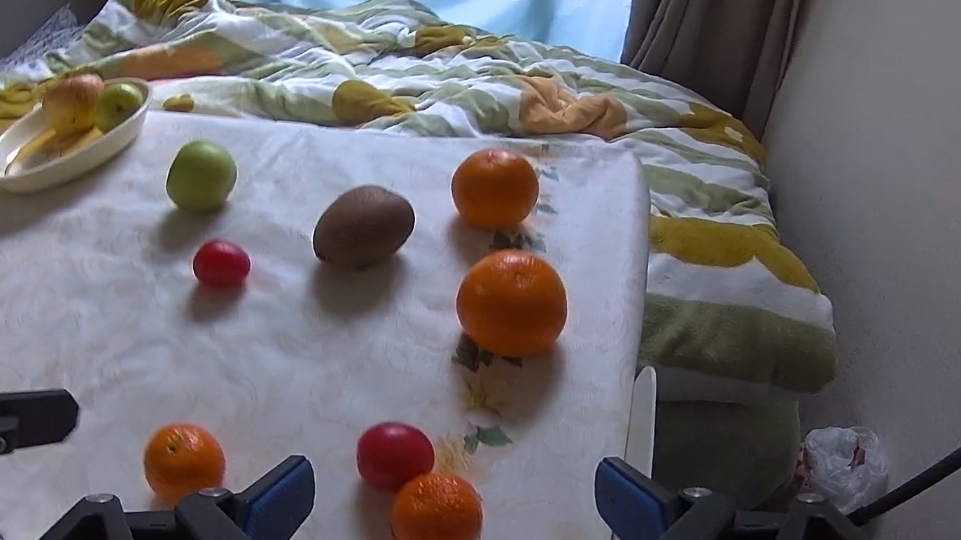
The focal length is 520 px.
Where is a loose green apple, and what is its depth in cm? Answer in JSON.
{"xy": [201, 176], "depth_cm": 31.2}
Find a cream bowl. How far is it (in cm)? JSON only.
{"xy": [94, 152], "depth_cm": 34.5}
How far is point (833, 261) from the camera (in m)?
0.736
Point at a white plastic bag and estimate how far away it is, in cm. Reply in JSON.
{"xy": [844, 457], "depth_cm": 53.5}
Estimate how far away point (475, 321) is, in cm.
26.1
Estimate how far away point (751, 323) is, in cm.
46.1
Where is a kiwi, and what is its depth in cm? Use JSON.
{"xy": [362, 227], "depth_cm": 28.5}
